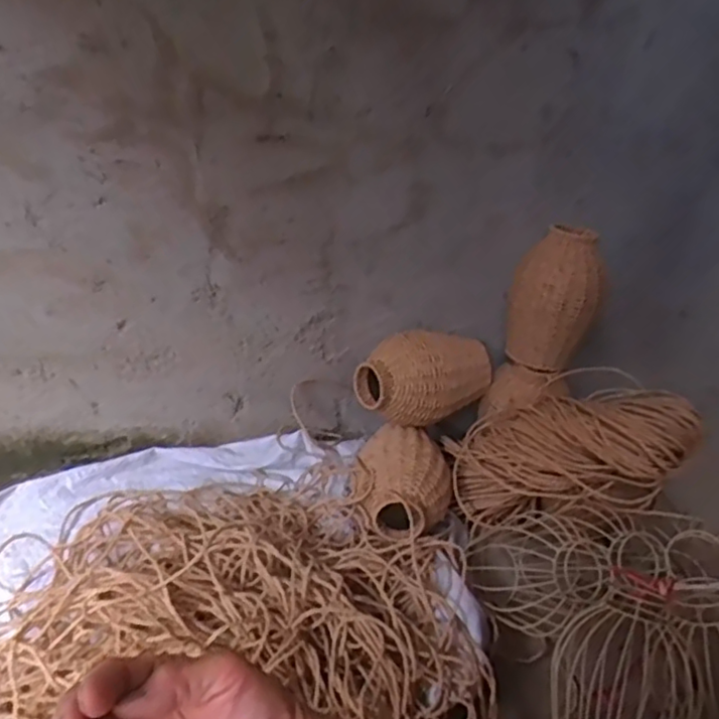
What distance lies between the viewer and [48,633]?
2.945ft

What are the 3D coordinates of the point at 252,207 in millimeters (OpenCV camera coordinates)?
(-177, -250, 1046)

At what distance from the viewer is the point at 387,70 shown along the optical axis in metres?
0.98

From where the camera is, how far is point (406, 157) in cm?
111.2

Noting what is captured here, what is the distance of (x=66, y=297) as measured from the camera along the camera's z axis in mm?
1061

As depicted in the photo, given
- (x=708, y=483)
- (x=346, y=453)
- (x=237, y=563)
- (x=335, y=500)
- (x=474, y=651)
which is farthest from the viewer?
(x=708, y=483)

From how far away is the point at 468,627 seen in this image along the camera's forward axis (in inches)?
37.73

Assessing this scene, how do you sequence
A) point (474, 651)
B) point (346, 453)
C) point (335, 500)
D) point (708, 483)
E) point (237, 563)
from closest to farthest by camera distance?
point (474, 651), point (237, 563), point (335, 500), point (346, 453), point (708, 483)

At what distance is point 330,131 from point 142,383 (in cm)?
57.2

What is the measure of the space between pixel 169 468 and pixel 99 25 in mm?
804

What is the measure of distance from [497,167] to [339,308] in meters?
0.40

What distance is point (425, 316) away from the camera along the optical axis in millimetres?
1349

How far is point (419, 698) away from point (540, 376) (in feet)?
2.20

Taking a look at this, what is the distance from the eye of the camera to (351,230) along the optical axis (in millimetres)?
1149

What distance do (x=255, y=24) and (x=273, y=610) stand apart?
0.85 m

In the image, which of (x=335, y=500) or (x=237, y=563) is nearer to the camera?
(x=237, y=563)

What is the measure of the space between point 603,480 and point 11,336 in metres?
1.02

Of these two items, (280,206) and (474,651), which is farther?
(280,206)

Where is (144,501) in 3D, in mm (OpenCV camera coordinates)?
(-402, 266, 1186)

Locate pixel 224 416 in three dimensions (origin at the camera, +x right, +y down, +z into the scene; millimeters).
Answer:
(-278, 117, 1301)

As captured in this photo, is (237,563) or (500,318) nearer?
(237,563)

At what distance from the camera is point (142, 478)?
4.130ft

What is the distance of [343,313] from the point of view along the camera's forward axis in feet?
4.09
